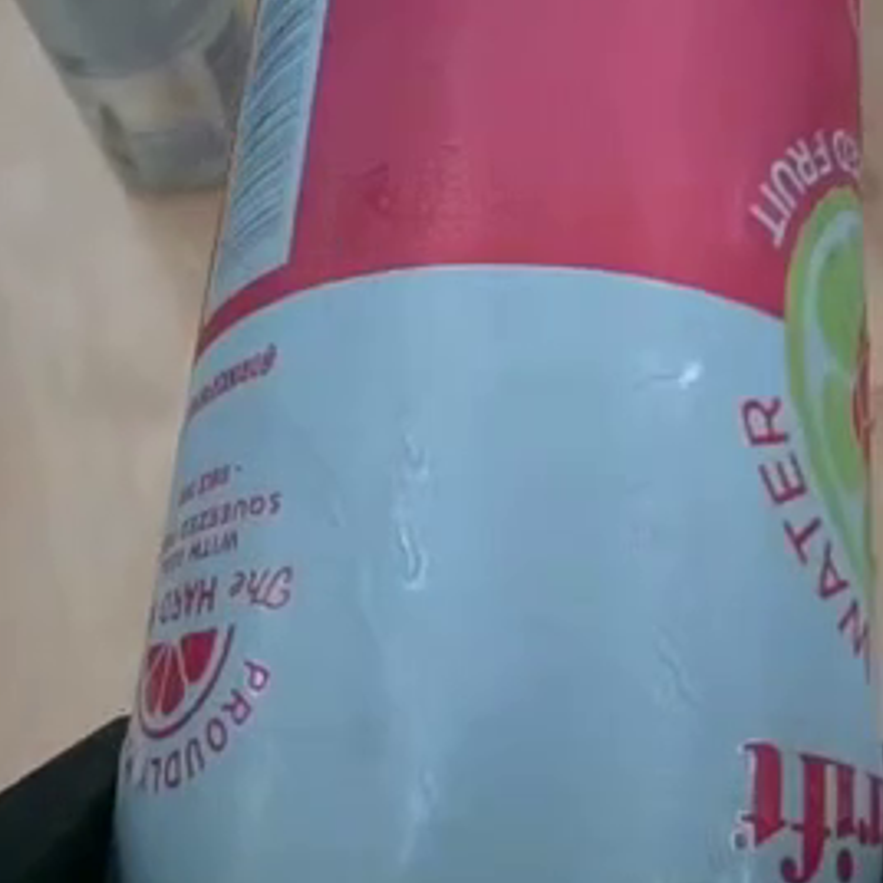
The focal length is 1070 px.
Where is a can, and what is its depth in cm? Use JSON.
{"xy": [502, 766], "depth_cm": 6.8}
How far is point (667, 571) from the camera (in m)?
0.072
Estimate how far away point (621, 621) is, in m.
0.071
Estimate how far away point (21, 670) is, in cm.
27.6
